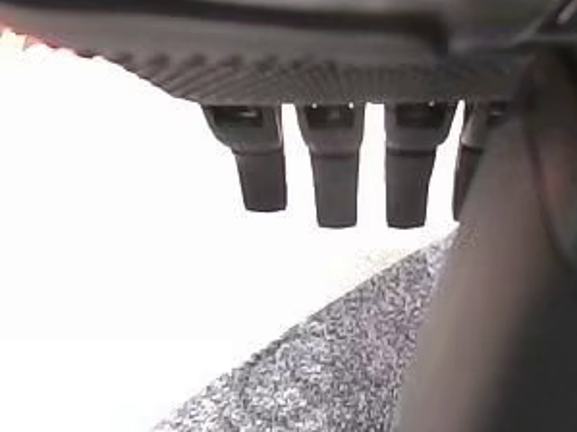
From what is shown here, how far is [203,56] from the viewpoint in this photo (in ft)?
0.242

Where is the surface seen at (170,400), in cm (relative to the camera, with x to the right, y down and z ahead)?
(-9.0, 14.6, 47.4)

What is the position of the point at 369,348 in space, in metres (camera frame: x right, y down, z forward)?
(0.066, 0.108, 0.464)

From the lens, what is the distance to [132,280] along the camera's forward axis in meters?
0.519

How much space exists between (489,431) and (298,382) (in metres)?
0.431

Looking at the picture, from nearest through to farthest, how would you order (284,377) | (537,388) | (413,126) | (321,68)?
(537,388)
(321,68)
(413,126)
(284,377)

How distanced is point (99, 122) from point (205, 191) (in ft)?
0.417

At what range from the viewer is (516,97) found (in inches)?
2.32

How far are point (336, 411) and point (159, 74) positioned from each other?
0.410 metres

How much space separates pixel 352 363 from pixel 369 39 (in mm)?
425

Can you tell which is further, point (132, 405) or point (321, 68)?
point (132, 405)

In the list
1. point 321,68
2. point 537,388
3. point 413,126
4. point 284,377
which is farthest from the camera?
point 284,377

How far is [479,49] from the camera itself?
60 mm

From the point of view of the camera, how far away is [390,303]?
474 mm

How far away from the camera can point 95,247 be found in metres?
0.535

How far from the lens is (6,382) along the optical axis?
0.500 meters

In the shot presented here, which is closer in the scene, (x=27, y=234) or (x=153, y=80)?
(x=153, y=80)

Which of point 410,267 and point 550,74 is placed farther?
point 410,267

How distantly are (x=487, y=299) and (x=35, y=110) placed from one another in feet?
2.009

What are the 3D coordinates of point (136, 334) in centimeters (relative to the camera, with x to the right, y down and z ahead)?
(-12.2, 9.8, 50.0)

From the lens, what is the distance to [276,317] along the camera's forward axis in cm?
48.6

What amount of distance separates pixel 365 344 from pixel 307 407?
0.067 m

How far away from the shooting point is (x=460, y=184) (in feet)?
0.523
